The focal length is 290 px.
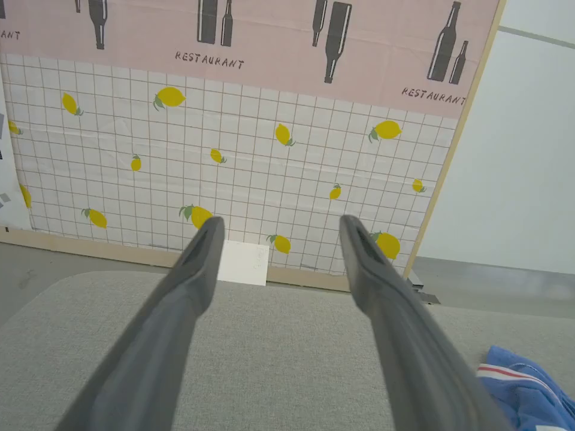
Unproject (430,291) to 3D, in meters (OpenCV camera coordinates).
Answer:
(0.516, 0.272, 1.080)

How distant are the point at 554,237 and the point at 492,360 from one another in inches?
46.29

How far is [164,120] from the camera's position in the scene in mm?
764

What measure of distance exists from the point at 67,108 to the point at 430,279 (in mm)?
1340

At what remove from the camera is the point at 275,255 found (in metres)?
0.959

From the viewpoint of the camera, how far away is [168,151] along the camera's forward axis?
80.2 cm

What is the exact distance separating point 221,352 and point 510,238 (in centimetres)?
128.3

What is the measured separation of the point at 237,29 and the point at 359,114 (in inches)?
14.81

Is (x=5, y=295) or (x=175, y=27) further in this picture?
(x=5, y=295)

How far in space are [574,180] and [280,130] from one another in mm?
1121

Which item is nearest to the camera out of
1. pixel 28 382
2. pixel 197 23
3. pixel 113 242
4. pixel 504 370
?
pixel 28 382

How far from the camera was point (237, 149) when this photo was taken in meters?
0.808

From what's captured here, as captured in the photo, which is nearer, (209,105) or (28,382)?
(28,382)

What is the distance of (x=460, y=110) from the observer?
0.786m

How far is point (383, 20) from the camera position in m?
0.689

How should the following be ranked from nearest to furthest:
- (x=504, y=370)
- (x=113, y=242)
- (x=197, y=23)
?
(x=504, y=370) < (x=197, y=23) < (x=113, y=242)

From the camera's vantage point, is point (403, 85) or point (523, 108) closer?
point (403, 85)

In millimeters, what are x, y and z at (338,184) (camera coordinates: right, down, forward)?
(150, -93, 862)

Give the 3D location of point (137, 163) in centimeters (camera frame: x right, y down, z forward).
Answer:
(-43.5, -15.2, 81.5)

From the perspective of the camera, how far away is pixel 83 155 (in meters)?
0.799

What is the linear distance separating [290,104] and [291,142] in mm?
102

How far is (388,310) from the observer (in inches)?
2.84

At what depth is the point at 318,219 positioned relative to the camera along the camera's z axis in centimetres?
90.8
